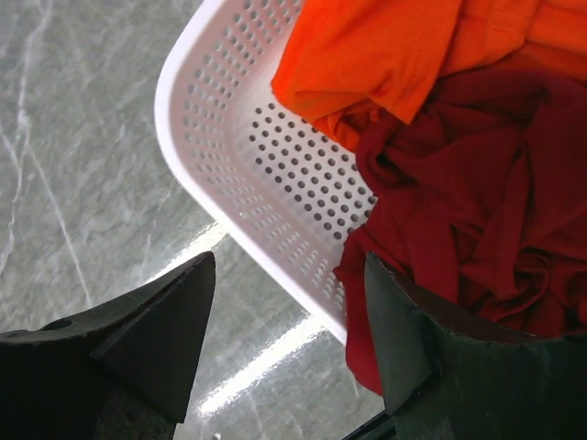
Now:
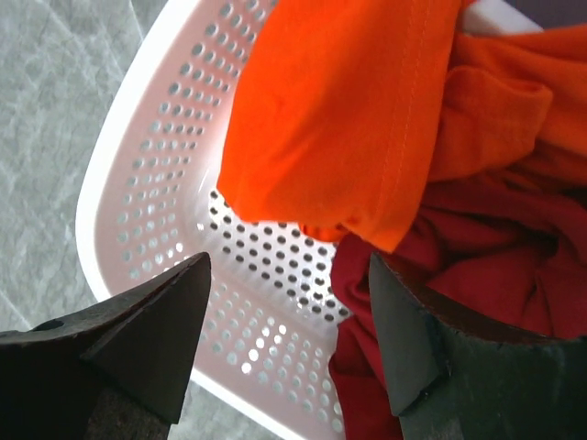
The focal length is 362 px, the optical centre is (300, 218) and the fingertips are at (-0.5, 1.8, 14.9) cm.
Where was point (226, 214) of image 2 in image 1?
[264, 129]
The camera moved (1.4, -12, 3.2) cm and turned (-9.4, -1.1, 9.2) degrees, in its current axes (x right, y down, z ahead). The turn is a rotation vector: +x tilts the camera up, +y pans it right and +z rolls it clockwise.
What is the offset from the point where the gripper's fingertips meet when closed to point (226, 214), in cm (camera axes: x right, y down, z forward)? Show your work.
Same point in image 1: (264, 129)
Lens distortion: small
Corrected for the turn = (264, 129) rotated by (9.4, 1.1, -9.2) degrees = (250, 70)
Shift in y = 70 - 214 = -144 px
Pixels from centre = 70 - 218 = -148 px
Depth = (focal length * move down - pixels from centre * move ahead) / shift = (362 * (-12) - (-148) * 3.2) / (-144) = (-4344 - (-473.6)) / (-144) = -3870.4 / (-144) = 26.9 cm
Right of the camera = (x - centre x) * depth / focal length = (226 - 300) * 26.9 / 362 = -5.5 cm
Down from the camera = (y - centre y) * depth / focal length = (214 - 218) * 26.9 / 362 = -0.3 cm
From the fingertips = (right, down, depth) - fingertips = (-5.5, -0.3, 26.9) - (-0.5, 1.8, 14.9) = (-5.0, -2.1, 12.0) cm
Is that point where the fingertips would close? no
